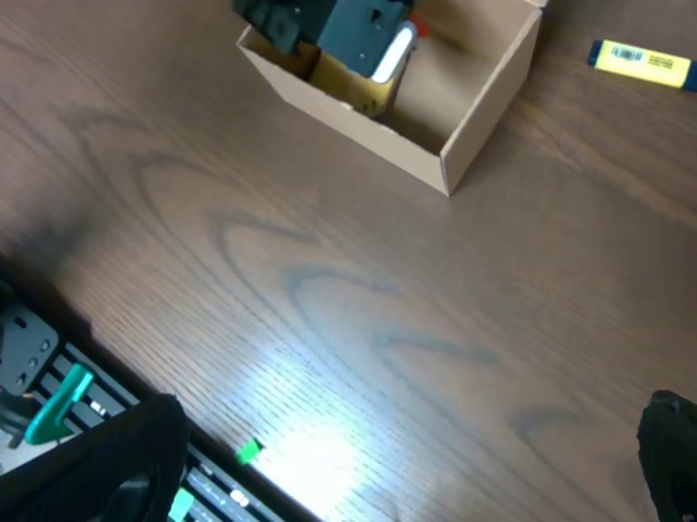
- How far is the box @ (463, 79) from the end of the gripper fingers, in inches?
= 15.9
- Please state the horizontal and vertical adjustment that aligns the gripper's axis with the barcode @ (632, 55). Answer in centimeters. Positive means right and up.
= [19.5, 6.3]
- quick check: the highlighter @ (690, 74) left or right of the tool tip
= right
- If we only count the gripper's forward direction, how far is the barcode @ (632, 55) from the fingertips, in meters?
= 0.375
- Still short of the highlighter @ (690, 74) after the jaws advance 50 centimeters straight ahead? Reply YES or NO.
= NO
